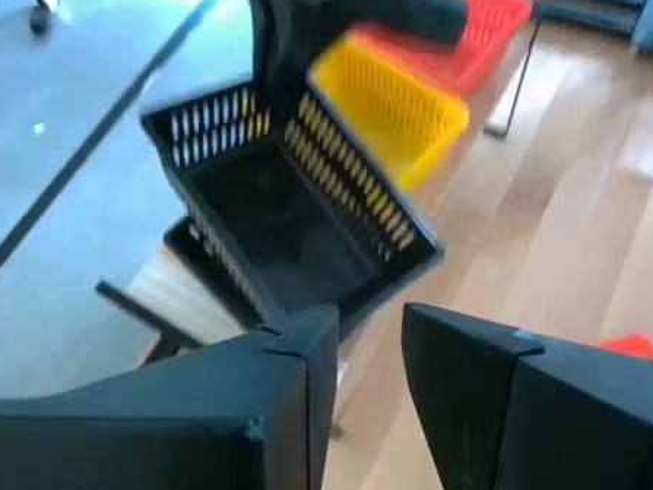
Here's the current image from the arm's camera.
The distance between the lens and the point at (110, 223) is 1563 mm.
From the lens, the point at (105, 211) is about 1588 mm away.
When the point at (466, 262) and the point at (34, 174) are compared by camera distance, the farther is the point at (34, 174).
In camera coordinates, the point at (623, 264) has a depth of 499 mm.
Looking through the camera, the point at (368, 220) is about 340 mm away.
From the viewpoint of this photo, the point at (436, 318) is 86 mm away.
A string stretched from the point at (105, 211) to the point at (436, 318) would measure 1690 mm.
